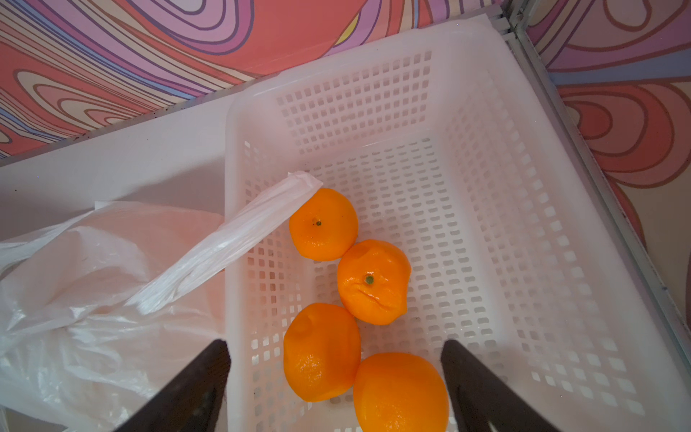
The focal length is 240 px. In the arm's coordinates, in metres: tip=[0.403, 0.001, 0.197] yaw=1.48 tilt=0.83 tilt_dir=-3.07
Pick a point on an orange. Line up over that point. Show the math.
Orange: at (373, 273)
Going straight down, the gripper lands at: (363, 327)
Error right in the picture ≈ 0.013 m
Error up in the picture ≈ 0.045 m
Picture right, in the arm's axes = (cos(yaw), sin(yaw)) = (cos(1.48), sin(1.48)) = (0.091, 0.996)
Picture up, in the arm's axes = (-sin(yaw), cos(yaw)) = (-0.996, 0.091)
Move = error right × picture right + error up × picture up = 0.013 × (0.091, 0.996) + 0.045 × (-0.996, 0.091) = (-0.044, 0.017) m
New position = tip + move = (0.403, 0.001) + (-0.044, 0.017) = (0.359, 0.018) m
Distance to move = √((-0.044)² + 0.017²) = 0.047 m
Lined up before moving (within 0.02 m)? 0.047 ≥ 0.02, so no
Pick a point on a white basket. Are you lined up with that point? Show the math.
White basket: at (411, 119)
Going straight down, the gripper lands at: (363, 327)
Error right in the picture ≈ 0.068 m
Error up in the picture ≈ 0.225 m
Picture right, in the arm's axes = (cos(yaw), sin(yaw)) = (cos(1.48), sin(1.48)) = (0.091, 0.996)
Picture up, in the arm's axes = (-sin(yaw), cos(yaw)) = (-0.996, 0.091)
Move = error right × picture right + error up × picture up = 0.068 × (0.091, 0.996) + 0.225 × (-0.996, 0.091) = (-0.218, 0.088) m
New position = tip + move = (0.403, 0.001) + (-0.218, 0.088) = (0.185, 0.089) m
Distance to move = √((-0.218)² + 0.088²) = 0.235 m
Lined up (within 0.02 m)? 0.235 ≥ 0.02, so no
